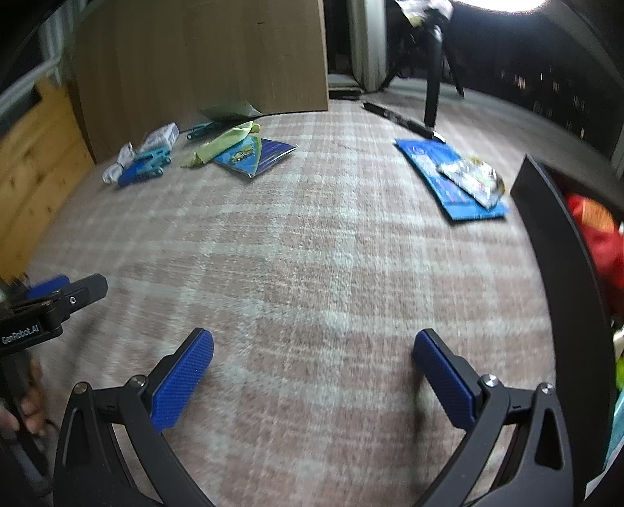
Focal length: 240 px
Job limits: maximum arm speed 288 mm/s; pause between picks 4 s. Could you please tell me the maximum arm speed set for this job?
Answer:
The maximum arm speed is 288 mm/s.
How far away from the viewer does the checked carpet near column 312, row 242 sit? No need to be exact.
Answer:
About 160 mm.
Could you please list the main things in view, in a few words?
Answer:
Blue packets, black pen, small tripod, wooden board, black box, clips, checked cloth
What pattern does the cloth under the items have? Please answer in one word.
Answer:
Plaid
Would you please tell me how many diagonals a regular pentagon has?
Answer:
A regular pentagon has five diagonals.
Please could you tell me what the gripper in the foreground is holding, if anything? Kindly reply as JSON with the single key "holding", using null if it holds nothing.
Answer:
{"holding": null}
